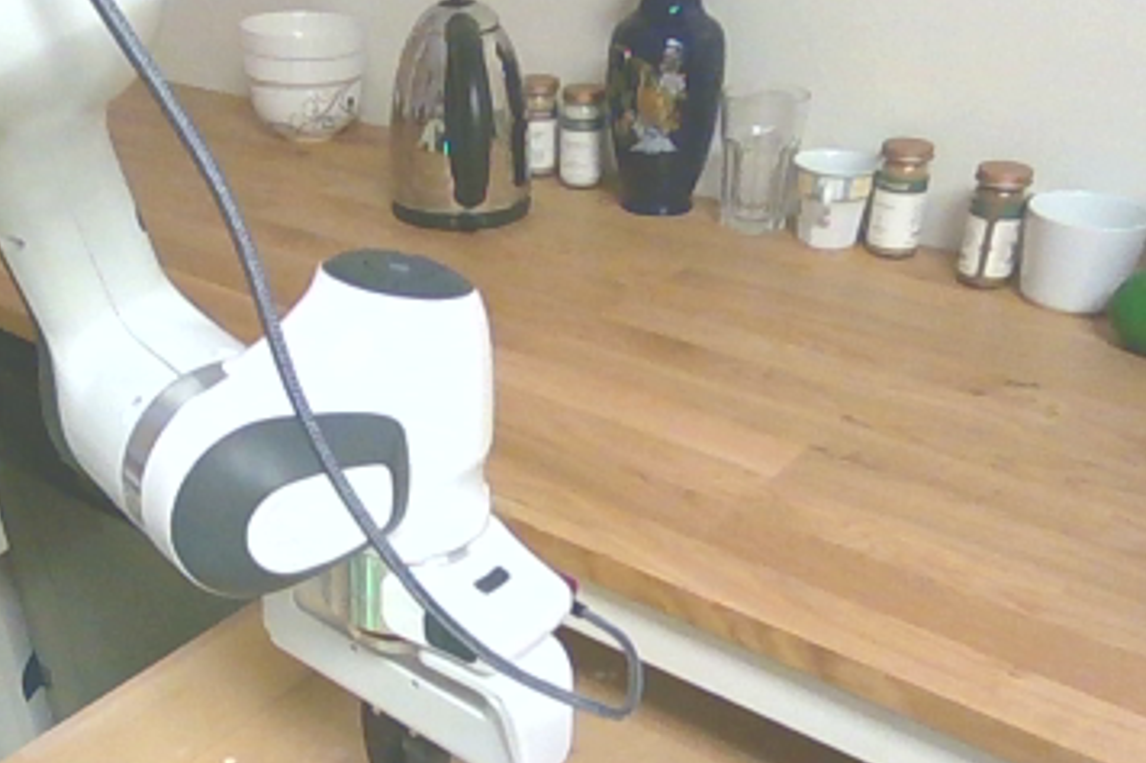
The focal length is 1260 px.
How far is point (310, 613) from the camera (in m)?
0.696
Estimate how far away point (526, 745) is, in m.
0.610
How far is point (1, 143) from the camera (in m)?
0.429
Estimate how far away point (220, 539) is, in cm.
51.1
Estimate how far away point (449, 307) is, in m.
0.545
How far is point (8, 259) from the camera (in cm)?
53.8
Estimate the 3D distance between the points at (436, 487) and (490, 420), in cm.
4.2
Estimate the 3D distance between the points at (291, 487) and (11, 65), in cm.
19.2
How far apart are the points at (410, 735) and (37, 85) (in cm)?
40.7
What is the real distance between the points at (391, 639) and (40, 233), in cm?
25.5
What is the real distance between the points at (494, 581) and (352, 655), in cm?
11.4
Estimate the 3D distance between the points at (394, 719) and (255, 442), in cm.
24.2
